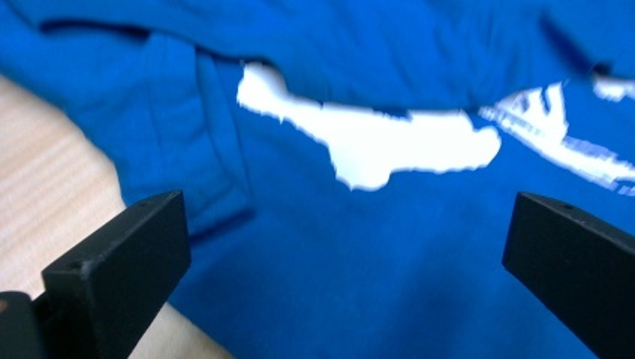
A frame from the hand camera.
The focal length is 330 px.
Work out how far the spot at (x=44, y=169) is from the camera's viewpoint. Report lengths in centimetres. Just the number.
13
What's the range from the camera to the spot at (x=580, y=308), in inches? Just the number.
3
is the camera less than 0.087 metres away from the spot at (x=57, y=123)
Nope.
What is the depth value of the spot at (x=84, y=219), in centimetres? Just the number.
12
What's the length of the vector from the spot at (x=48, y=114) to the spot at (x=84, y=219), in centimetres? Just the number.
6
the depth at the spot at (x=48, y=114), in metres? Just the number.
0.14
